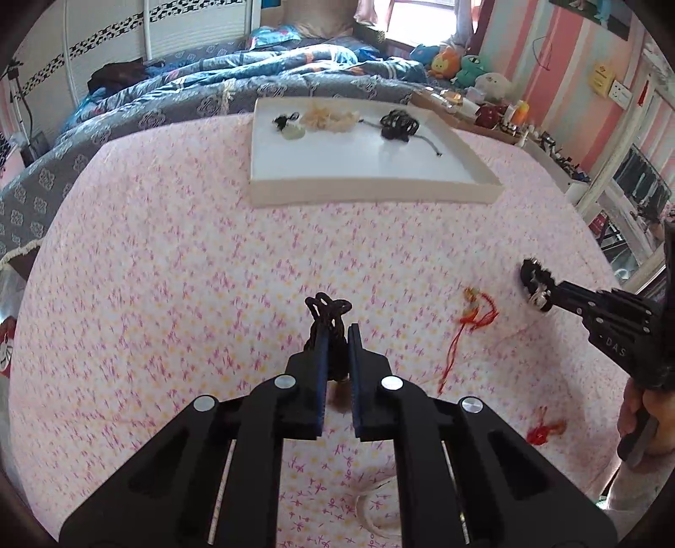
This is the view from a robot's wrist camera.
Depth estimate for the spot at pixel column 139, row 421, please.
Its depth is about 4.9 in.

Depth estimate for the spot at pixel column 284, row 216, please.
Its depth is about 9.8 in.

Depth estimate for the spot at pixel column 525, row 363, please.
Its depth is about 7.7 in.

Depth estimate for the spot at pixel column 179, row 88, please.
Its depth is about 34.5 in.

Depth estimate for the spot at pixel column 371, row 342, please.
Its depth is about 7.5 in.

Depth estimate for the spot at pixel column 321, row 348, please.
Its depth is about 3.9 in.

